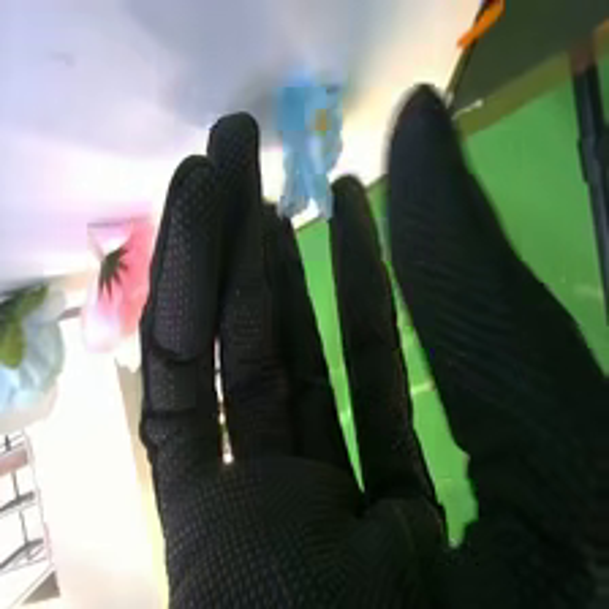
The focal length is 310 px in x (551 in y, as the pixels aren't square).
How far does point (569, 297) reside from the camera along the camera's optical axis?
0.395 metres

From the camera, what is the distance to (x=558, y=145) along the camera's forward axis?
376 mm

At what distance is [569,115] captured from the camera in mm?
369

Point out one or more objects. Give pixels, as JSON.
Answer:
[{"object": "blue flower", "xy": [314, 126]}]

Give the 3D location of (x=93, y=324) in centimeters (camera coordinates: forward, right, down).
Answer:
(15.2, -10.7, 0.6)

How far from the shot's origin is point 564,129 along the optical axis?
0.372m

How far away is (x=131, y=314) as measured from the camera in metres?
0.157

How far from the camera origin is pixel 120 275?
0.509 ft

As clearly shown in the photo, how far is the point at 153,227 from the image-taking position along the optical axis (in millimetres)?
170

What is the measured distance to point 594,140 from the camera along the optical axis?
349 millimetres
